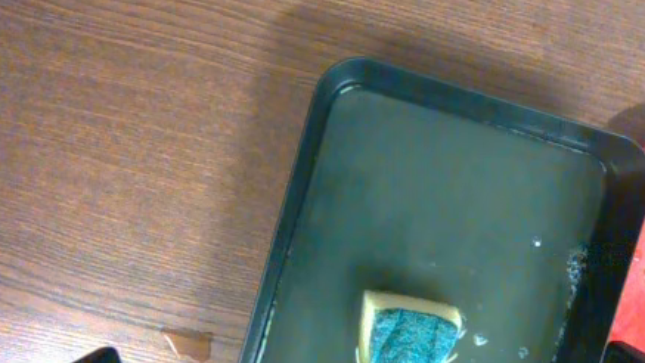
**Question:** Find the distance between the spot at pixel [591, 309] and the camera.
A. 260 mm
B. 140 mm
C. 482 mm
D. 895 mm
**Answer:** A

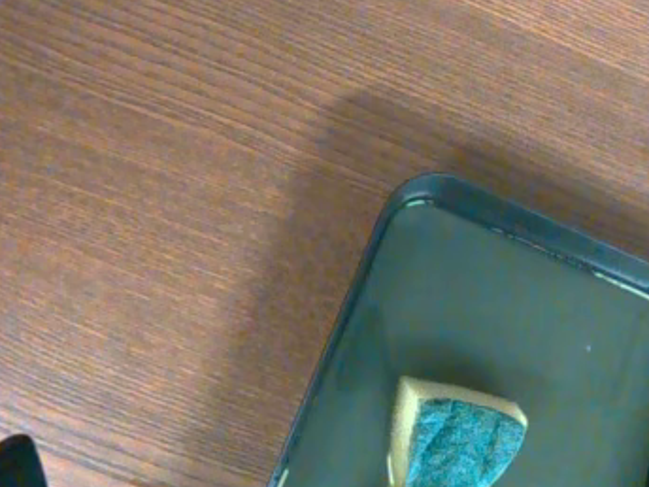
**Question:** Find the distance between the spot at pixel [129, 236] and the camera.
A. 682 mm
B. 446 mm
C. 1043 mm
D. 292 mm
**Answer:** D

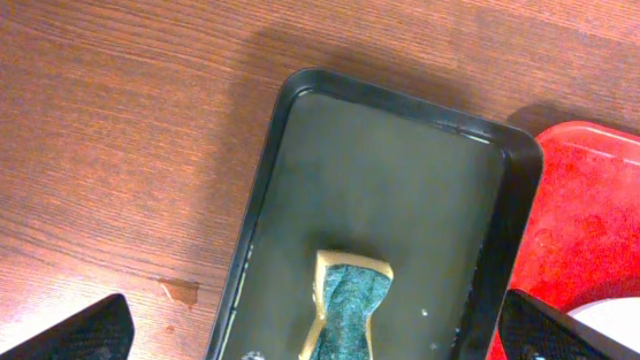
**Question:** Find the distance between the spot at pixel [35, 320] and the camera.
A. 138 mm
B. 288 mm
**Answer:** B

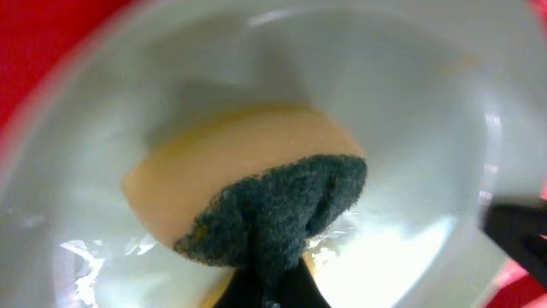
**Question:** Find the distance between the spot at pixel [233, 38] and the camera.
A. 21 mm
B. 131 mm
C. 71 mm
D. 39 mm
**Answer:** C

